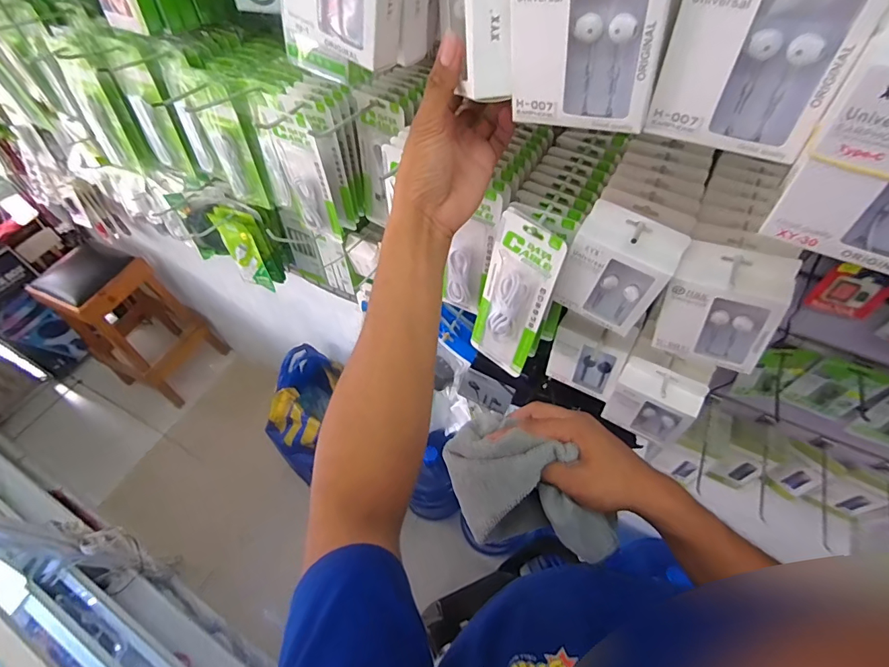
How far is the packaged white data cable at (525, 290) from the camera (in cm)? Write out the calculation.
Edges: (537, 221), (492, 361)
Physical size ~ 16.5 cm
Apparent size = sqrt((537 - 492)**2 + (361 - 221)**2) = 147 px
Focal length ~ 440 px
Depth = focal length * physical size / apparent size = 440 * 16.5 / 147 = 49.4 cm
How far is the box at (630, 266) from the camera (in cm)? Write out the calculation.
Edges: (644, 216), (591, 321)
Physical size ~ 11.6 cm
Apparent size = sqrt((644 - 591)**2 + (321 - 216)**2) = 118 px
Depth = focal length * physical size / apparent size = 440 * 11.6 / 118 = 43.3 cm
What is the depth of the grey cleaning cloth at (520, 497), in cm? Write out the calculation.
Edges: (462, 516), (615, 516)
Physical size ~ 14.9 cm
Apparent size = 615 - 462 = 153 px
Depth = focal length * physical size / apparent size = 440 * 14.9 / 153 = 42.8 cm
